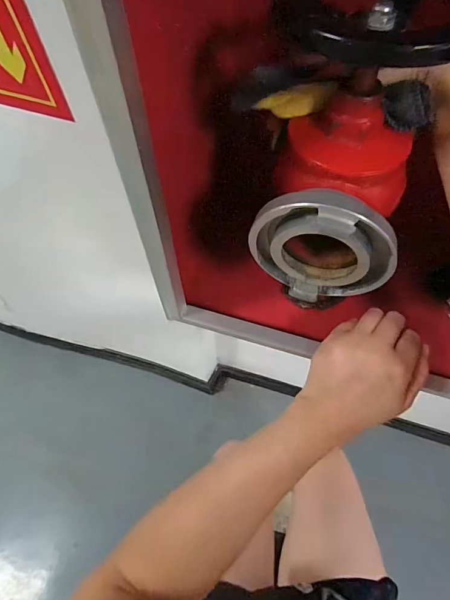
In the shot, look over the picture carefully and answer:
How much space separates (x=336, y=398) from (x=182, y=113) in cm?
29.1

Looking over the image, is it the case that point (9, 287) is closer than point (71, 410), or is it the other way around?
point (9, 287)

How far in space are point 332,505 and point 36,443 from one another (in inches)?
34.19

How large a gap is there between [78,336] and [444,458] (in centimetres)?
104.3

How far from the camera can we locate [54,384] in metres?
1.189

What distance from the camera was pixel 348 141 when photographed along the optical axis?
9.28 inches

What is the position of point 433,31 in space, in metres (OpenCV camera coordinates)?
(0.127, -0.164, 0.197)

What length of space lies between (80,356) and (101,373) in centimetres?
8.7

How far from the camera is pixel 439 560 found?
483 millimetres

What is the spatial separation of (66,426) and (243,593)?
81.5 centimetres

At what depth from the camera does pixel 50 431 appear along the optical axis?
1176 mm

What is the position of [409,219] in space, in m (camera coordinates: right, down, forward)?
(0.218, -0.096, 0.408)

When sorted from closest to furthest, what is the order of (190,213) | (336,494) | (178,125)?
1. (178,125)
2. (190,213)
3. (336,494)

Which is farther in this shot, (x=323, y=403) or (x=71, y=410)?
(x=71, y=410)

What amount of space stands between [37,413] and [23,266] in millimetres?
422

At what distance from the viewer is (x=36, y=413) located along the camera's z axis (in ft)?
3.785

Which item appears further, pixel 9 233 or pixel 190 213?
pixel 9 233

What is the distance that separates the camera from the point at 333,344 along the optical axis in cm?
33.6

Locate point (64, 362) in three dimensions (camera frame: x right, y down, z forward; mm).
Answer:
(-477, 179, 1206)

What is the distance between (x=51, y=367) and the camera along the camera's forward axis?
118.3 centimetres

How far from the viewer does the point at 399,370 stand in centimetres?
30.1

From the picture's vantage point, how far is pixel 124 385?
4.241ft

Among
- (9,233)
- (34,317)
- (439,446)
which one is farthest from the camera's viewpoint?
(34,317)
